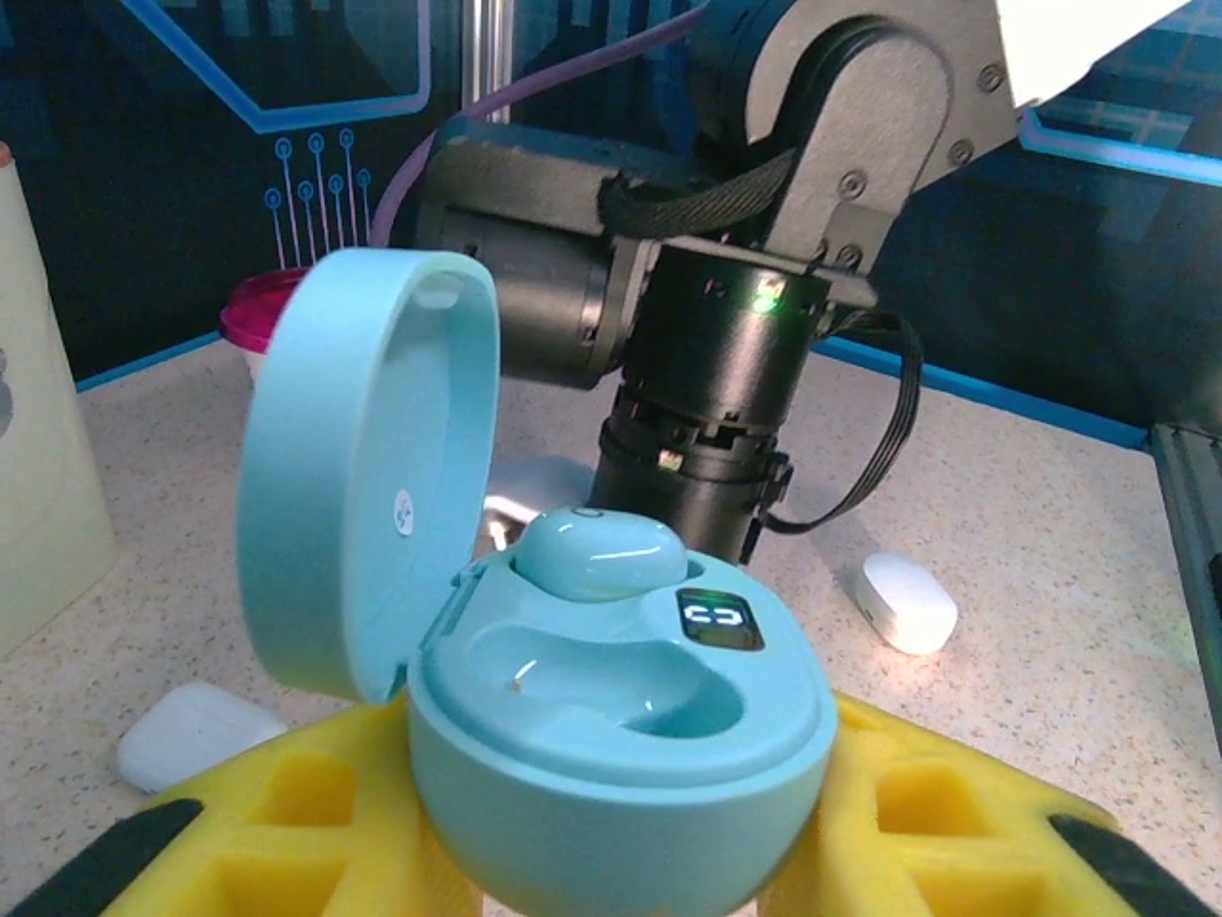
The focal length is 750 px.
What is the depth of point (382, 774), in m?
0.065
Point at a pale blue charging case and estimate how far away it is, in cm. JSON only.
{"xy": [621, 705], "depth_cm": 6.8}
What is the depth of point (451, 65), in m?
0.783
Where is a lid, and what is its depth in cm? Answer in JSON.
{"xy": [354, 476], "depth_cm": 4.9}
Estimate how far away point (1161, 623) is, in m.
0.433
